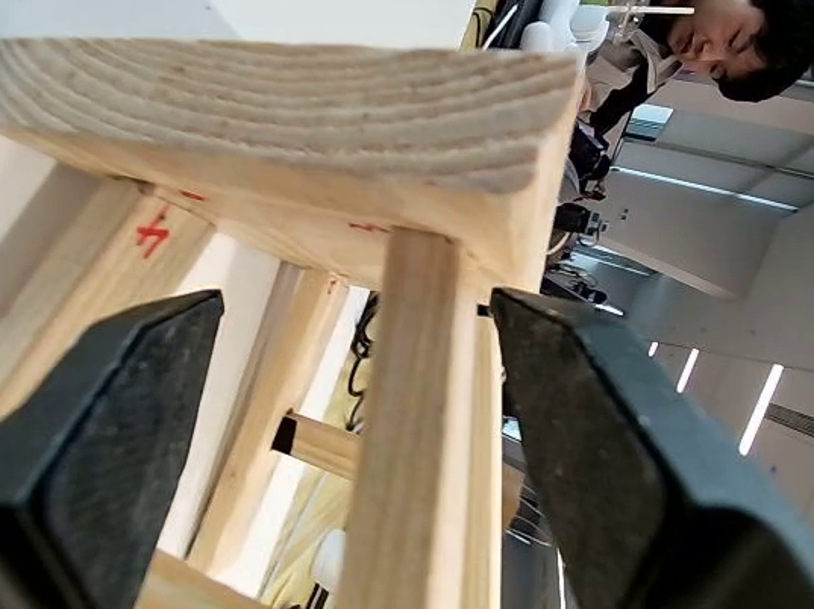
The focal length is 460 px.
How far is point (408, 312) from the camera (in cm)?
9.1
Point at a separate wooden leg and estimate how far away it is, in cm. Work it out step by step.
Pixel: (407, 524)
Endpoints: (367, 418), (470, 431)
Apparent size = sqrt((470 - 367)**2 + (431 - 418)**2) = 104 px
Physical size ~ 1.9 cm
Depth = focal length * physical size / apparent size = 460 * 1.9 / 104 = 8.4 cm
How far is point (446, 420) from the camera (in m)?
0.082
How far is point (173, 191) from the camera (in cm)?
12.7
